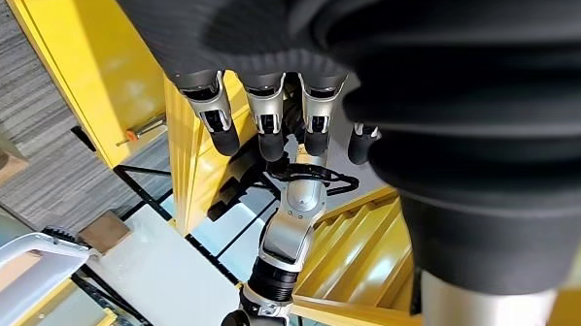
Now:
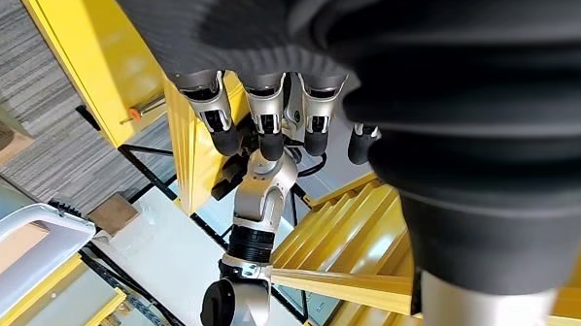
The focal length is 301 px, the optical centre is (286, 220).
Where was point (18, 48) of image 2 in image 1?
[16, 72]
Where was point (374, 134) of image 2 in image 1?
on the gripper
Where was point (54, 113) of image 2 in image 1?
[49, 134]
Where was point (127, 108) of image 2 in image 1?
[124, 130]
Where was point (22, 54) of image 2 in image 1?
[20, 78]
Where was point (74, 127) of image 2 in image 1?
[68, 147]
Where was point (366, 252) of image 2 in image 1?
[366, 275]
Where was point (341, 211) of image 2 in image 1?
[338, 231]
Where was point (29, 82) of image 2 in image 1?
[25, 105]
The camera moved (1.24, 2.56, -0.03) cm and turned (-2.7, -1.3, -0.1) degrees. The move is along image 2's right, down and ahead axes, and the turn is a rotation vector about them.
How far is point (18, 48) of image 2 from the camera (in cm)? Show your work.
In image 1: (16, 72)
Lens distortion: small
Corrected for the turn = (16, 72) rotated by (2.7, 1.3, 0.1) degrees = (22, 57)
Parallax in y = 57 − 48 = 9 px, too small to triangulate
Depth by eye ≈ 87.3 cm
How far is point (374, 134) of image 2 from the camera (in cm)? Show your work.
In image 1: it moves with the camera, so can't triangulate
Depth by eye ≈ 21.1 cm
